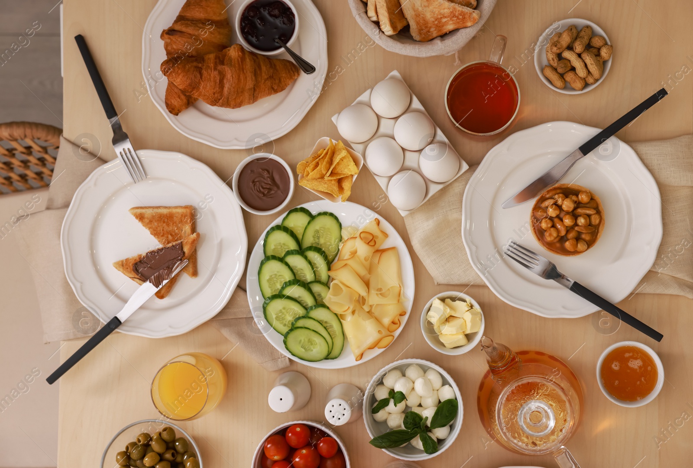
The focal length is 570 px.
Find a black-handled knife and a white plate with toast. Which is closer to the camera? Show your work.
Black-handled knife: at (581, 153), depth ≈ 71.7 cm
White plate with toast: at (128, 237), depth ≈ 80.2 cm
Depths: 71.7 < 80.2
Answer: black-handled knife
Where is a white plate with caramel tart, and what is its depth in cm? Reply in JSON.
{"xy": [599, 236], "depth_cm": 71.2}
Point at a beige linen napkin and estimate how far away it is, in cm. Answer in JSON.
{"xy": [59, 288], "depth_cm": 81.0}
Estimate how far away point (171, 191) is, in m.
0.80
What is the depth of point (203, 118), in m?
0.78
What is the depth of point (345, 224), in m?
0.77
